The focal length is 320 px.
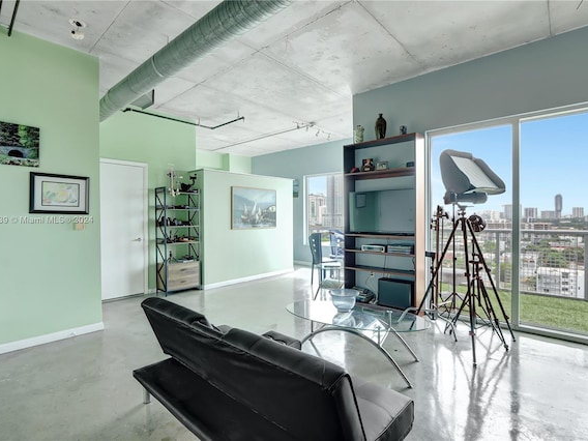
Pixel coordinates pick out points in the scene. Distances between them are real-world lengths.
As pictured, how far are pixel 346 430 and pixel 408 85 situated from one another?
4.30 m

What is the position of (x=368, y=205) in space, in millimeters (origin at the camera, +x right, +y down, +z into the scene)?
(1047, -213, 4589)

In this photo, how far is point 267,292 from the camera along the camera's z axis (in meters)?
5.48

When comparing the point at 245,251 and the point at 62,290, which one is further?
the point at 245,251

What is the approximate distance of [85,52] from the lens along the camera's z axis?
3.53 meters

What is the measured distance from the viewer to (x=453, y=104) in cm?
394

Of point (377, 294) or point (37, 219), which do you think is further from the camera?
point (377, 294)

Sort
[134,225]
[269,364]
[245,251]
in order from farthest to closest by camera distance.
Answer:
[245,251] → [134,225] → [269,364]

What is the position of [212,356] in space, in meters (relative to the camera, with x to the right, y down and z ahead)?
(-0.36, 0.60, 1.43)

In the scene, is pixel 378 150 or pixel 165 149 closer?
pixel 378 150

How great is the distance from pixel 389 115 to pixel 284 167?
14.9 ft

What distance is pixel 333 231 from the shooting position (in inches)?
295

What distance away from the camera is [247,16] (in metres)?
2.34

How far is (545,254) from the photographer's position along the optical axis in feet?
11.7

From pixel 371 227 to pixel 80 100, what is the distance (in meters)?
3.86

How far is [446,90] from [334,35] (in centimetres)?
166

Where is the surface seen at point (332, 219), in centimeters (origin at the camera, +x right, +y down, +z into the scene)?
(94, -1, 785)

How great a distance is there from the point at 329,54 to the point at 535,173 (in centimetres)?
262

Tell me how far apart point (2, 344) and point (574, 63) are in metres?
6.11

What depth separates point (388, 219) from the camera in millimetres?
4470

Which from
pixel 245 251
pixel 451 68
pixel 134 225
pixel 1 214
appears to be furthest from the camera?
pixel 245 251

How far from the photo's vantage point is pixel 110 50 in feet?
11.5

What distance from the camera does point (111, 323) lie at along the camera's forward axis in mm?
3884
